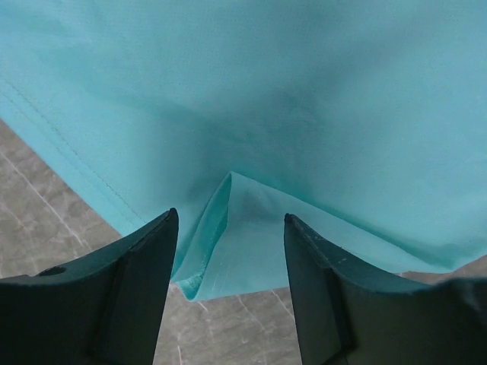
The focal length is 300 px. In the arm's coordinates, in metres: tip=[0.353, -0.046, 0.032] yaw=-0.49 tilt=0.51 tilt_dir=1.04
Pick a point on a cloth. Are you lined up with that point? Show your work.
Cloth: at (335, 113)
Where the gripper would land: (231, 206)
Error right in the picture ~ 0.052 m
Error up in the picture ~ 0.051 m
Picture right, in the arm's axes = (cos(yaw), sin(yaw)) = (cos(-0.49), sin(-0.49)) = (0.882, -0.471)
Picture up, in the arm's axes = (-sin(yaw), cos(yaw)) = (0.471, 0.882)
Move = error right * picture right + error up * picture up = 0.052 * (0.882, -0.471) + 0.051 * (0.471, 0.882) = (0.070, 0.020) m
Target = tip + move = (0.353, -0.046) + (0.070, 0.020) = (0.423, -0.026) m
Distance to move = sqrt(0.070**2 + 0.020**2) = 0.073 m
Lined up (within 0.02 m)? 0.073 >= 0.02, so no
